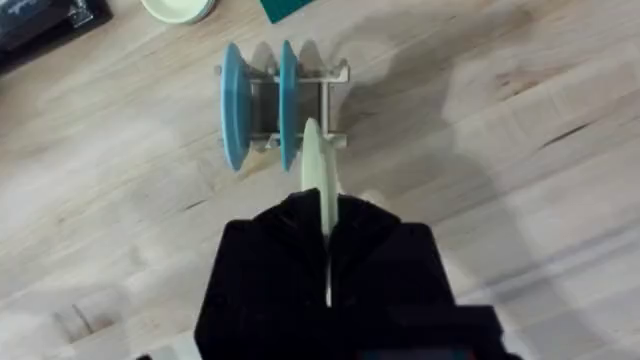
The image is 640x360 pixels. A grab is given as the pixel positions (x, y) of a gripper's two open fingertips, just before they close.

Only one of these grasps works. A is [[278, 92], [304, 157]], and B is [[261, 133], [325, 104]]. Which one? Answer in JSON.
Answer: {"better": "B", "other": "finger_hits_object"}

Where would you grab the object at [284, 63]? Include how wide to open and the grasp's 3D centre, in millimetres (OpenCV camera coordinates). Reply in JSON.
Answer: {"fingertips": [[275, 106], [311, 107]], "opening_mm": 31, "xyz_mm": [-26, -56, 302]}

